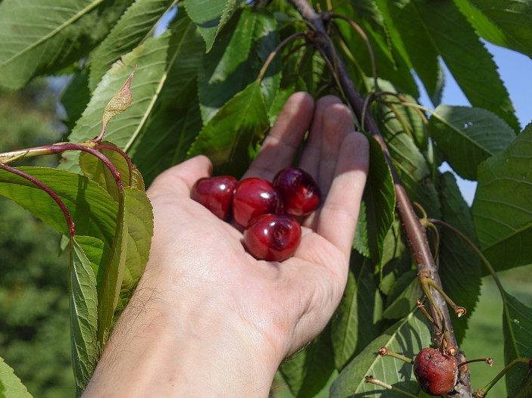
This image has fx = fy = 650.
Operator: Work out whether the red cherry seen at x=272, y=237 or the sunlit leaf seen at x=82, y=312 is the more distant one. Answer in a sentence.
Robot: Of the red cherry seen at x=272, y=237 and the sunlit leaf seen at x=82, y=312, the one sitting further away is the red cherry.
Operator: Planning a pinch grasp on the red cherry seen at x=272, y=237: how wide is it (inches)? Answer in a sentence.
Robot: The real width of the red cherry seen at x=272, y=237 is roughly 0.9 inches.
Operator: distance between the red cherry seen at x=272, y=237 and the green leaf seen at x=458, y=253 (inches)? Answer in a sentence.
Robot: The vector from the red cherry seen at x=272, y=237 to the green leaf seen at x=458, y=253 has a length of 3.5 inches.
